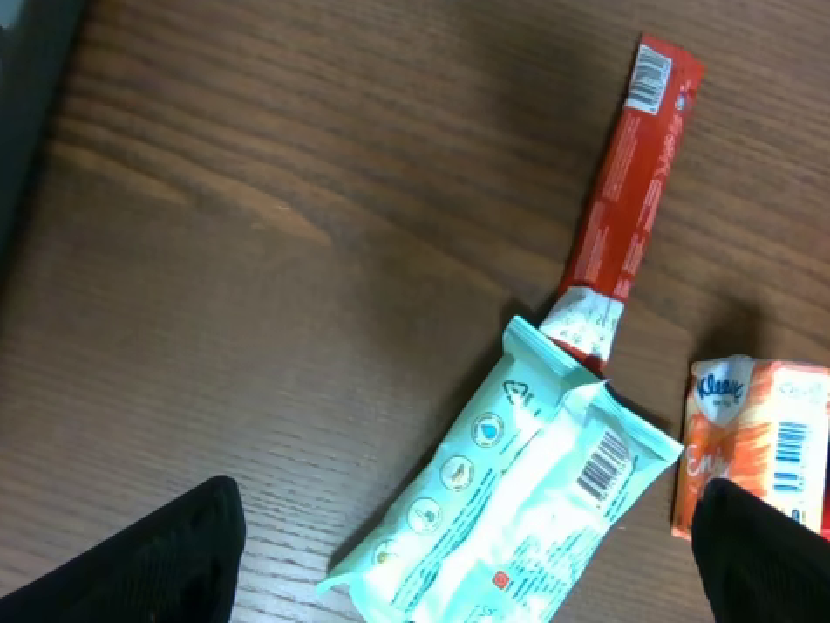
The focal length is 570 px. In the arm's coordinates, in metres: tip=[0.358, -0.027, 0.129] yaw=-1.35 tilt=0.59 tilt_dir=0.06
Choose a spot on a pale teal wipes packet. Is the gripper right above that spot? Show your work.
Pale teal wipes packet: at (513, 503)
Going straight down, the gripper lands at: (423, 433)
Offset right in the picture: about 0.033 m
Offset up in the picture: about -0.023 m
Picture right, in the arm's axes = (cos(yaw), sin(yaw)) = (cos(-1.35), sin(-1.35)) = (0.219, -0.976)
Picture up, in the arm's axes = (-sin(yaw), cos(yaw)) = (0.976, 0.219)
Move = offset right * picture right + offset up * picture up = 0.033 * (0.219, -0.976) + (-0.023) * (0.976, 0.219) = (-0.015, -0.037) m
Target = tip + move = (0.358, -0.027) + (-0.015, -0.037) = (0.343, -0.064) m
Distance to move = sqrt((-0.015)^2 + (-0.037)^2) = 0.040 m
Lined up (within 0.02 m)? 0.040 >= 0.02, so no
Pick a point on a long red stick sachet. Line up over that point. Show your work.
Long red stick sachet: at (626, 170)
Going straight down, the gripper lands at: (423, 433)
Offset right in the picture: about 0.082 m
Offset up in the picture: about 0.112 m
Picture right, in the arm's axes = (cos(yaw), sin(yaw)) = (cos(-1.35), sin(-1.35)) = (0.219, -0.976)
Picture up, in the arm's axes = (-sin(yaw), cos(yaw)) = (0.976, 0.219)
Move = offset right * picture right + offset up * picture up = 0.082 * (0.219, -0.976) + 0.112 * (0.976, 0.219) = (0.127, -0.056) m
Target = tip + move = (0.358, -0.027) + (0.127, -0.056) = (0.485, -0.083) m
Distance to move = sqrt(0.127^2 + (-0.056)^2) = 0.139 m
Lined up before moving (within 0.02 m)? 0.139 >= 0.02, so no
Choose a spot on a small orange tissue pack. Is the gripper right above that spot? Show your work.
Small orange tissue pack: at (757, 438)
Going straight down, the gripper lands at: (423, 433)
Offset right in the picture: about 0.112 m
Offset up in the picture: about 0.003 m
Picture right, in the arm's axes = (cos(yaw), sin(yaw)) = (cos(-1.35), sin(-1.35)) = (0.219, -0.976)
Picture up, in the arm's axes = (-sin(yaw), cos(yaw)) = (0.976, 0.219)
Move = offset right * picture right + offset up * picture up = 0.112 * (0.219, -0.976) + 0.003 * (0.976, 0.219) = (0.027, -0.109) m
Target = tip + move = (0.358, -0.027) + (0.027, -0.109) = (0.385, -0.136) m
Distance to move = sqrt(0.027^2 + (-0.109)^2) = 0.112 m
Lined up (within 0.02 m)? 0.112 >= 0.02, so no
